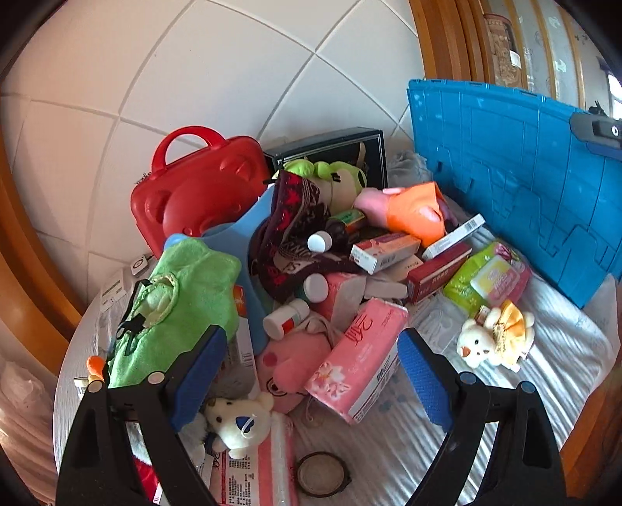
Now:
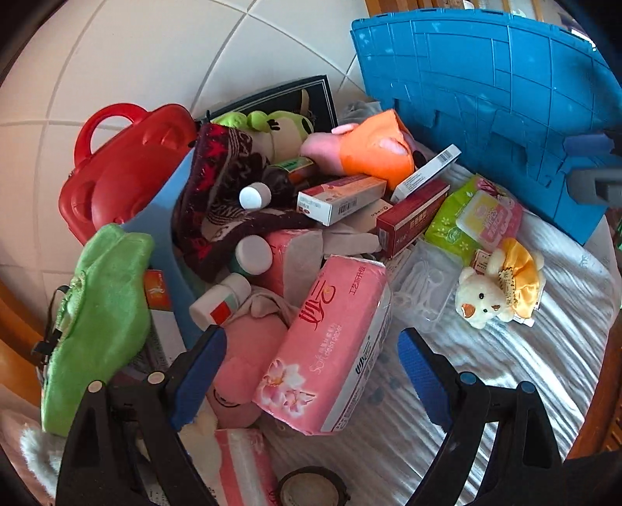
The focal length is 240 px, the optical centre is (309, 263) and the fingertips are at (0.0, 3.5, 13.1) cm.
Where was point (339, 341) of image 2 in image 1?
[370, 355]
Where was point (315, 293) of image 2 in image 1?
[358, 322]
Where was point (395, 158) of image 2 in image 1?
[430, 224]
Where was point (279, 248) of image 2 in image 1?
[334, 285]
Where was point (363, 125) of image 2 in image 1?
[408, 191]
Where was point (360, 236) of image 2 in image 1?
[394, 284]
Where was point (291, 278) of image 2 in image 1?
[338, 309]
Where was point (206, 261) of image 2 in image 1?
[281, 287]
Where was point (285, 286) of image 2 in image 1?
[333, 314]
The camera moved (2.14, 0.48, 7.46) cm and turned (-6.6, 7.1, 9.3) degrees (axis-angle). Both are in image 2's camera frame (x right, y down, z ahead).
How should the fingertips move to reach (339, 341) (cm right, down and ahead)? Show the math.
Match in image 1: (370, 355)
Lens distortion: too large to triangulate
Estimated depth ≈ 13.3 cm
Right of the camera ≈ 1.7 cm
Down from the camera ≈ 4.5 cm
Offset = (right, down, depth) − fingertips = (1.7, 4.5, 13.3) − (0.0, 3.5, 13.1) = (1.7, 1.0, 0.2) cm
If I closed now, would that point be between the fingertips? maybe
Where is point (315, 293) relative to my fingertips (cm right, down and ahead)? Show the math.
Match in image 1: (358, 322)
Lens distortion: too large to triangulate
Estimated depth ≈ 15.6 cm
Right of the camera = (x − centre x) × depth ÷ focal length = (315 − 309) × 15.6 ÷ 240 = 0.4 cm
Down from the camera = (y − centre y) × depth ÷ focal length = (293 − 263) × 15.6 ÷ 240 = 1.9 cm
Offset = (right, down, depth) − fingertips = (0.4, 1.9, 15.6) − (0.0, 3.5, 13.1) = (0.4, -1.6, 2.5) cm
If I closed now, would that point be between the fingertips? no
